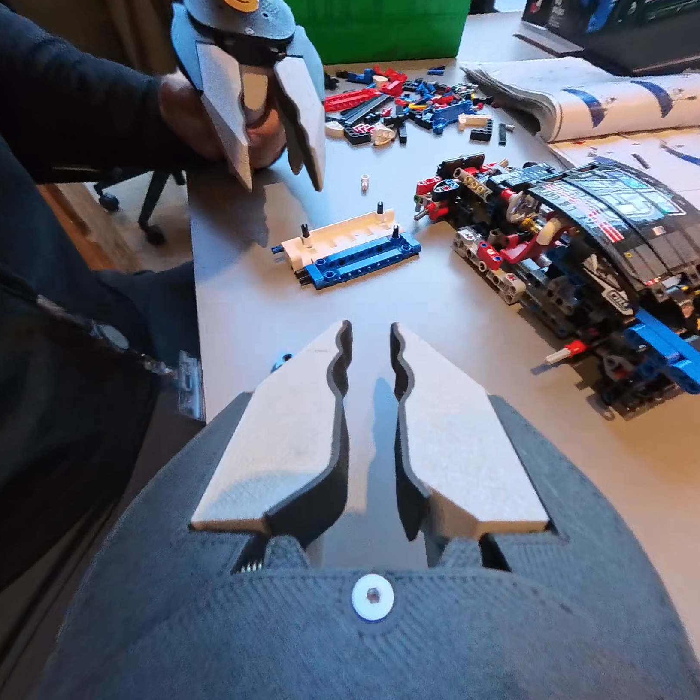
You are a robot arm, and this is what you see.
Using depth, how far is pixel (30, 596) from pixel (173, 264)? 52.0 inches.
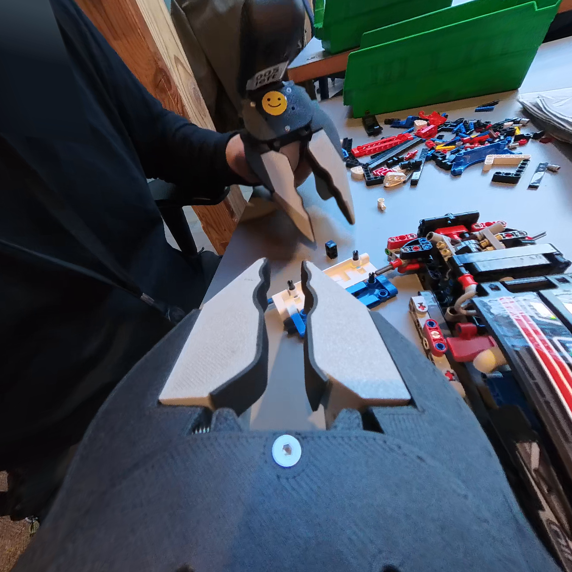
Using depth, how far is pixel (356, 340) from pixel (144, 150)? 17.7 inches.
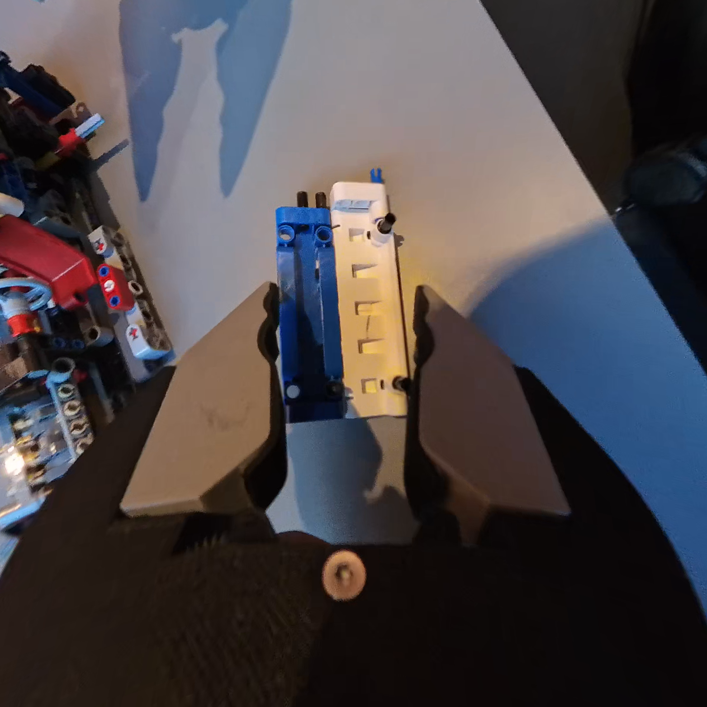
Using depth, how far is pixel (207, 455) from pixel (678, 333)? 6.3 inches.
